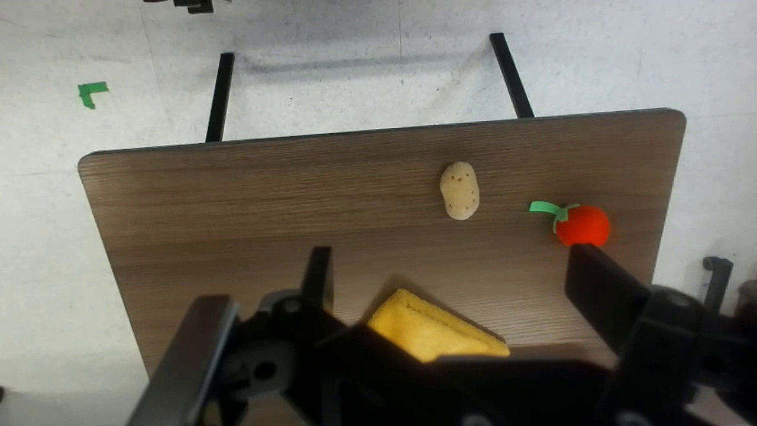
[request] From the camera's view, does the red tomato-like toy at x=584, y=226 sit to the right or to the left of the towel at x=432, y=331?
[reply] right
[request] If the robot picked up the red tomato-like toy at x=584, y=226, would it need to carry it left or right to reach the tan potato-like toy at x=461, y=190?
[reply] left
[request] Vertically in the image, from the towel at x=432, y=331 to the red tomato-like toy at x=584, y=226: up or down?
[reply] up
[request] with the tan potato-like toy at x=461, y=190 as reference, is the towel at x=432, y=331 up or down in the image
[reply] down
